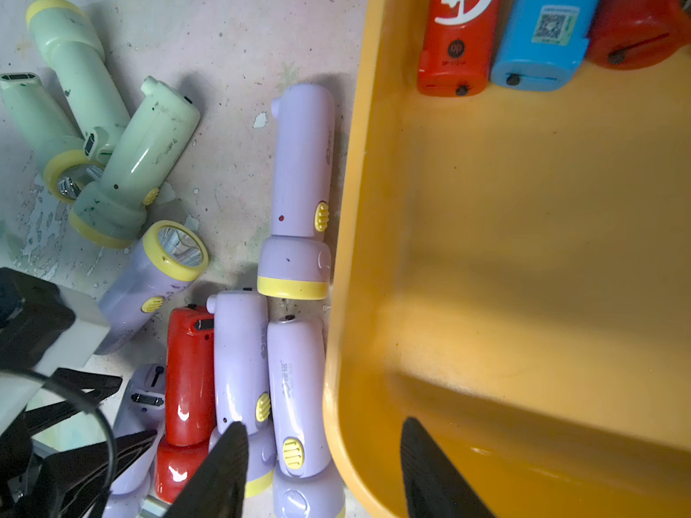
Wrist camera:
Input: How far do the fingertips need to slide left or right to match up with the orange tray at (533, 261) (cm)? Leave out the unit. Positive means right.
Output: +12.0
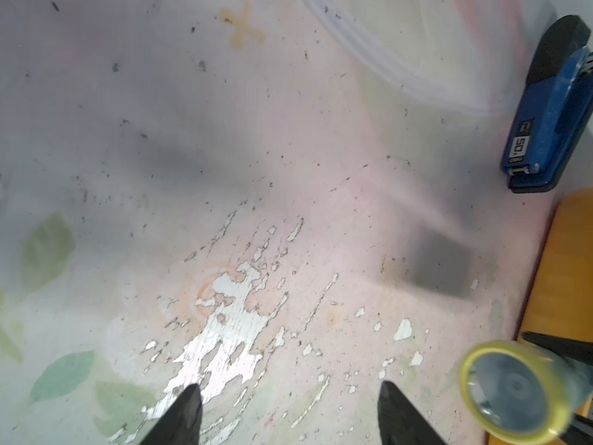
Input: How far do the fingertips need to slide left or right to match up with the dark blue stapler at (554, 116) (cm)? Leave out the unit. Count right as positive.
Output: +23.5
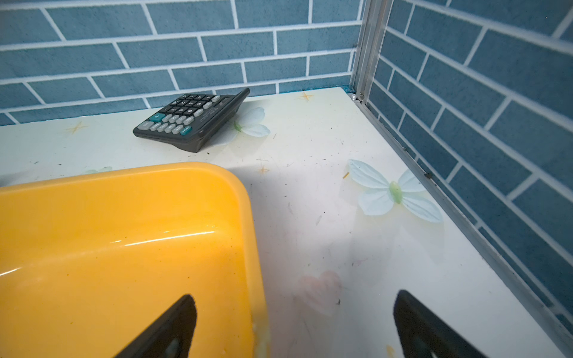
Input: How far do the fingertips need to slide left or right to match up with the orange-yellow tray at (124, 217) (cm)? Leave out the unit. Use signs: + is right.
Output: -14.4
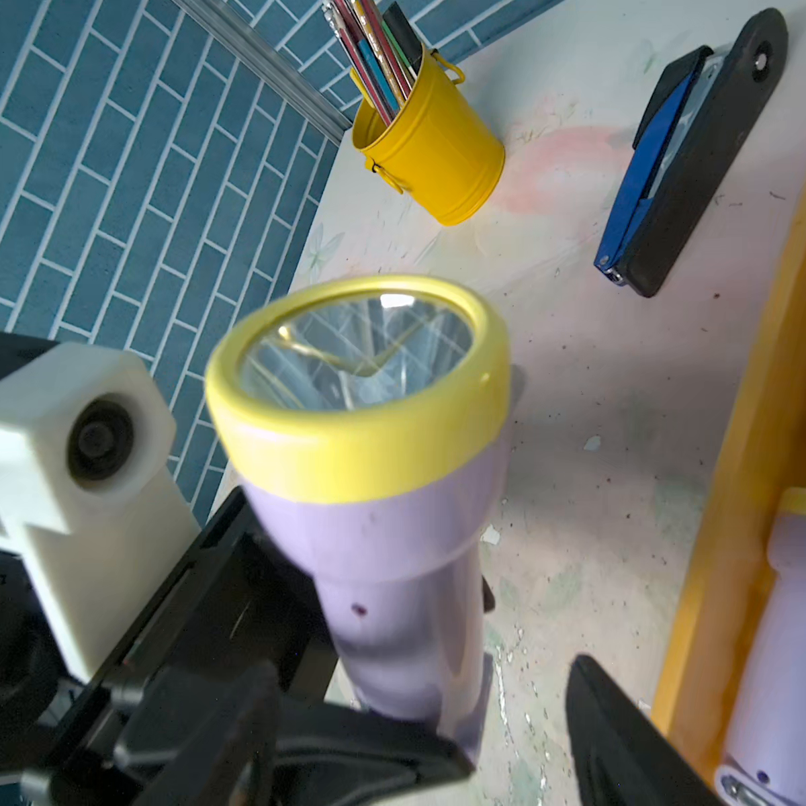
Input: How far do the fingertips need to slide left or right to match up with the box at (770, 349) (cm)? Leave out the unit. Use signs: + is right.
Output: +14.0
